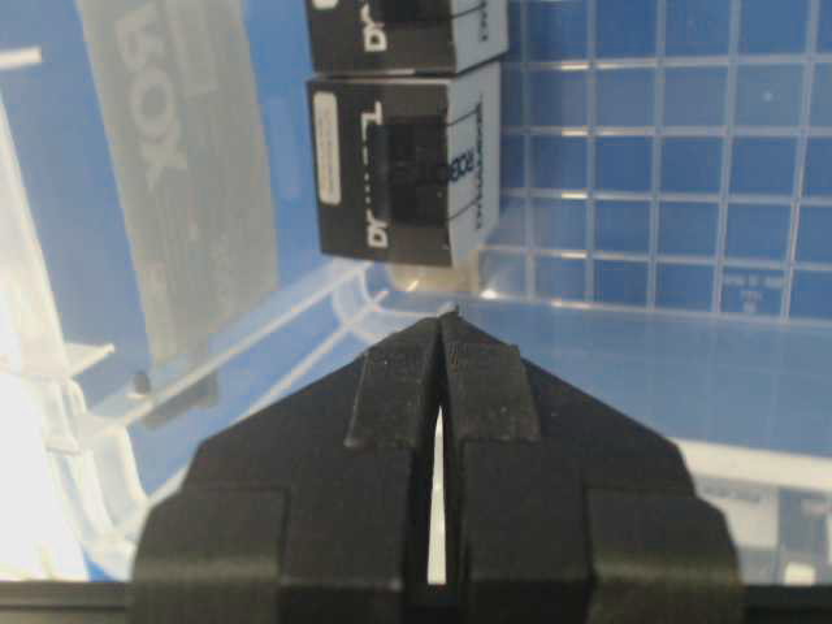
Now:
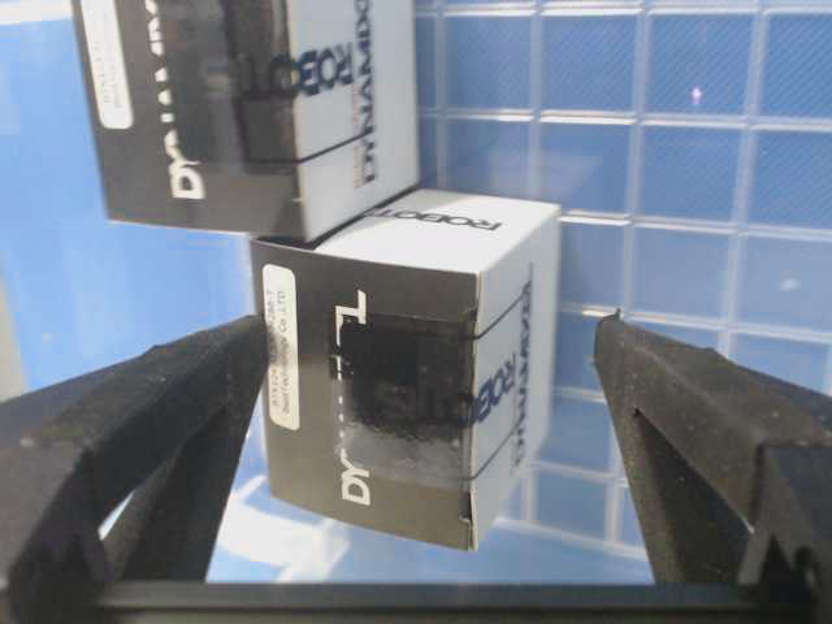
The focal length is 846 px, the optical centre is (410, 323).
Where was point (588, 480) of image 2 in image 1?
[634, 260]
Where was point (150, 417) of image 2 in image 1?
on the gripper
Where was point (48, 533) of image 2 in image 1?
on the gripper
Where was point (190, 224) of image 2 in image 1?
[375, 64]
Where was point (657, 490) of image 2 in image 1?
on the gripper
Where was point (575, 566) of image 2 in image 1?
[626, 328]
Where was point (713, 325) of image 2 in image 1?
[718, 132]
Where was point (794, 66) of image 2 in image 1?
out of view
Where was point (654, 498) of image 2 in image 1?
on the gripper
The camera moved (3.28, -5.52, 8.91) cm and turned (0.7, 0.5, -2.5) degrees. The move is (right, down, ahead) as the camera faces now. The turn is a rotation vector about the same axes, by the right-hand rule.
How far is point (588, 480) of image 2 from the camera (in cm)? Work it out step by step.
In image 1: (634, 260)
Lens distortion: small
Corrected for the turn = (634, 260) rotated by (-0.7, -0.5, 2.5) degrees = (628, 280)
Disparity in y = 280 - 480 = -200 px
Pixels from centre = 280 - 323 = -43 px
Depth = (focal length * move down - pixels from centre * move ahead) / disparity = (846 * (-5.52) - (-43) * 8.91) / (-200) = (-4669.92 - (-383.13)) / (-200) = -4286.79 / (-200) = 21.4 cm
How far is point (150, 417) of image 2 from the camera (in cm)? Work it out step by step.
In image 1: it moves with the camera, so can't triangulate
Estimated depth ≈ 10.3 cm
